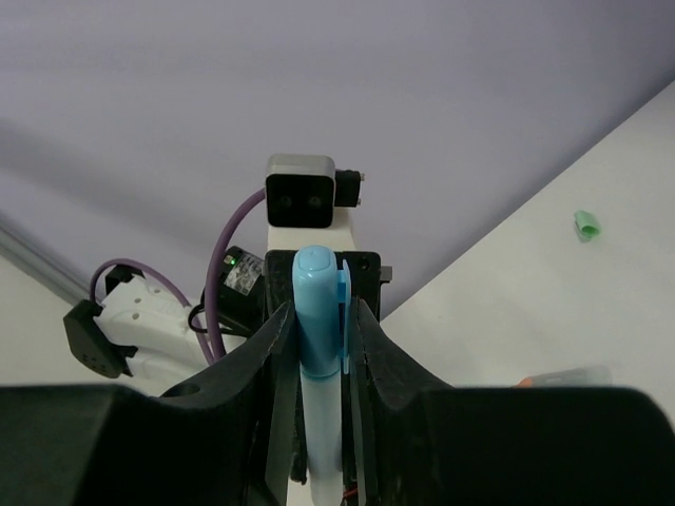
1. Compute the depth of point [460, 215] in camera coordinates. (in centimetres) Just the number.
70.9
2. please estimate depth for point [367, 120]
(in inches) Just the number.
25.2
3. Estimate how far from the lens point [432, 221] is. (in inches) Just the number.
28.1
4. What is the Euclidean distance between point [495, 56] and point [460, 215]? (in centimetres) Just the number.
24.8
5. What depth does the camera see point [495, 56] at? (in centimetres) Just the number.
60.9
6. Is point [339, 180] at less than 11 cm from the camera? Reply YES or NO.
NO.
